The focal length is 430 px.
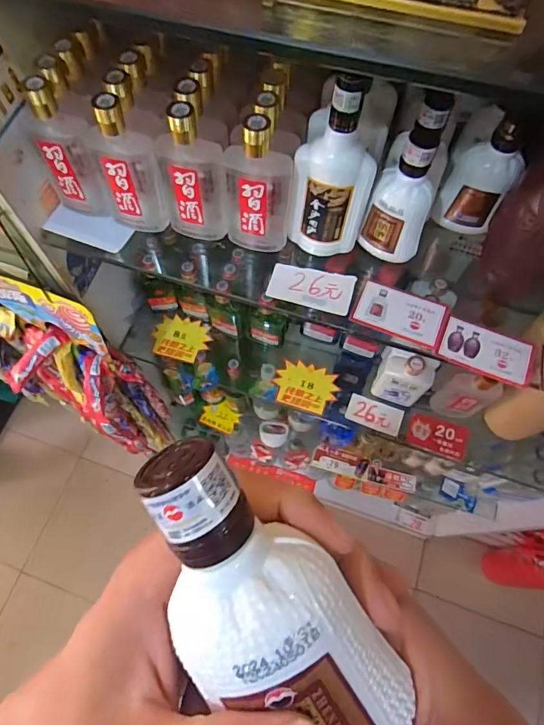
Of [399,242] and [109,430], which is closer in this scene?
[399,242]

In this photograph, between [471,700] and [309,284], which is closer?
[471,700]

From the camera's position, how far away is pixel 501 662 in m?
1.368

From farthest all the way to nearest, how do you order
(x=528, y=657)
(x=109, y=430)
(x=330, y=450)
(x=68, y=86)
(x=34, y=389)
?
(x=528, y=657) → (x=330, y=450) → (x=34, y=389) → (x=109, y=430) → (x=68, y=86)

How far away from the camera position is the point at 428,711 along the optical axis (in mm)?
150

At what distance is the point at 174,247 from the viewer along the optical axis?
681 millimetres

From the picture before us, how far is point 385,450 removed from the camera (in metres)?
1.019

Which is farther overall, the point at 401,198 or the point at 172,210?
the point at 172,210

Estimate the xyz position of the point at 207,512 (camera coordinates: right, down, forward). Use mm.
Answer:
(-18, 41, 116)

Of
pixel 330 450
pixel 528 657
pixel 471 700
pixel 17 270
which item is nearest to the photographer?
pixel 471 700

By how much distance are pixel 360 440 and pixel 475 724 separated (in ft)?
2.852

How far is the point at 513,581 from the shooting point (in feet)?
4.233

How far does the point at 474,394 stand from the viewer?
0.635 meters

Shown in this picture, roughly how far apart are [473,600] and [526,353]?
51.90 inches

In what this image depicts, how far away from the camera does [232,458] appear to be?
141.6cm

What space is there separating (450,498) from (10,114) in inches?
44.18

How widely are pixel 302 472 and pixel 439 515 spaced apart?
444 millimetres

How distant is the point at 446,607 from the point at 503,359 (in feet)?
4.334

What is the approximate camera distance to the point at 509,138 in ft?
1.321

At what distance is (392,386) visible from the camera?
67.2cm

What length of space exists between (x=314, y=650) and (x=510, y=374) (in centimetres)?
37.8

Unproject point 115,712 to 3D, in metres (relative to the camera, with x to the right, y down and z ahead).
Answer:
(-0.052, 0.116, 0.134)

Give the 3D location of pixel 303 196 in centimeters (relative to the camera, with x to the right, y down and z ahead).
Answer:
(3.0, -16.0, 42.5)
